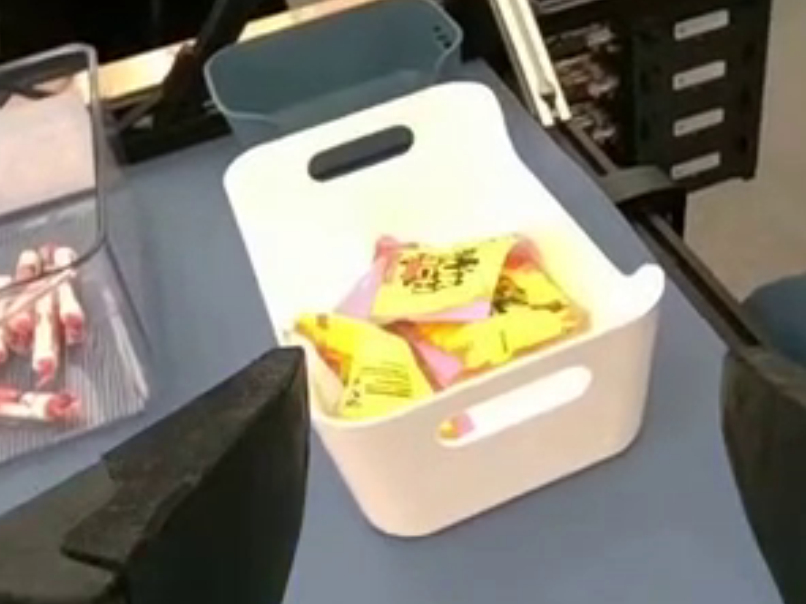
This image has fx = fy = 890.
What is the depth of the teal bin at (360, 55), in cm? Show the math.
Physical size: about 16.0 cm
Edge pixels: (216, 103), (455, 26)
Apparent size = sqrt((455 - 216)^2 + (103 - 26)^2) = 251 px
Depth = focal length * physical size / apparent size = 890 * 16.0 / 251 = 56.7 cm
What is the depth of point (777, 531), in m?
0.093
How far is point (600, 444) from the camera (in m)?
0.347
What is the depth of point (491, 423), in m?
0.319
